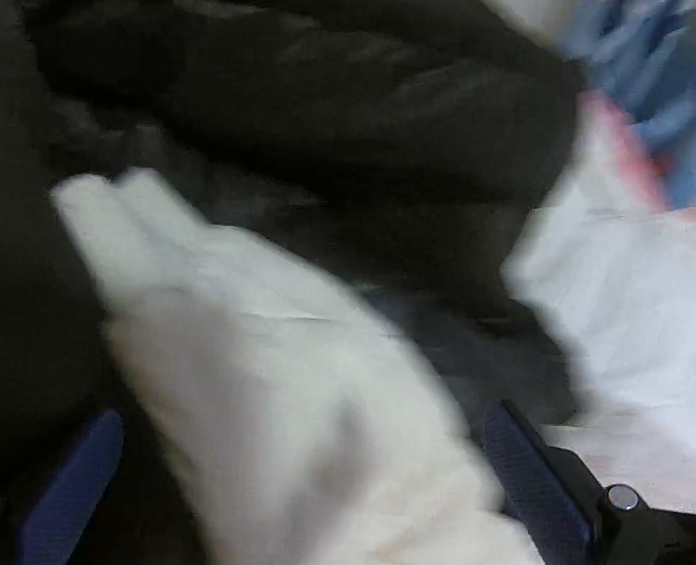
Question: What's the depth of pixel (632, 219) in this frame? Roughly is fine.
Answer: approx. 23 inches

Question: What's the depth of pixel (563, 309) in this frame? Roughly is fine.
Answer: approx. 19 inches

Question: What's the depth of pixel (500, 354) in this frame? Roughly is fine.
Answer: approx. 12 inches

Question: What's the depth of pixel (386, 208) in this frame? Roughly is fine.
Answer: approx. 11 inches

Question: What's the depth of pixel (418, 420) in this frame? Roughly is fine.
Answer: approx. 9 inches

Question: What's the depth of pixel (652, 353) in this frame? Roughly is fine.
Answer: approx. 18 inches

